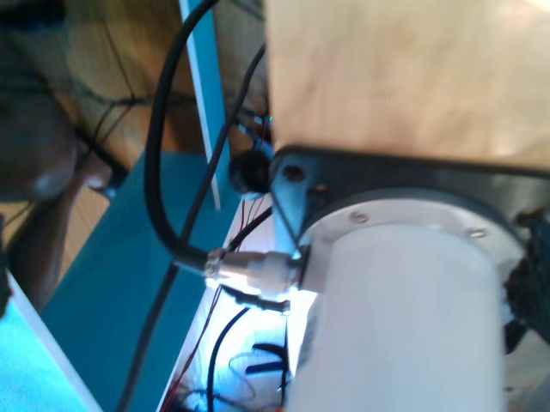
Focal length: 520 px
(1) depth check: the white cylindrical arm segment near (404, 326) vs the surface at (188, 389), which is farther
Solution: The surface at (188, 389)
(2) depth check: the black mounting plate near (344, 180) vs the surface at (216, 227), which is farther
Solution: The surface at (216, 227)
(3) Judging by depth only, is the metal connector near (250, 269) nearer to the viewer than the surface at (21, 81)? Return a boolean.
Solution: True
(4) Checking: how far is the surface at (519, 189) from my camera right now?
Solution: Approximately 24.0 cm
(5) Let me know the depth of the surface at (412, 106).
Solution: Approximately 22.7 cm
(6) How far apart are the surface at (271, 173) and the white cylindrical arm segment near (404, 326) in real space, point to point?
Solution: Approximately 10.4 cm
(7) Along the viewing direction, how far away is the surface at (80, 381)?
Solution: Approximately 53.3 cm
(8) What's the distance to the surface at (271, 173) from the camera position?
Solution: Approximately 27.0 cm
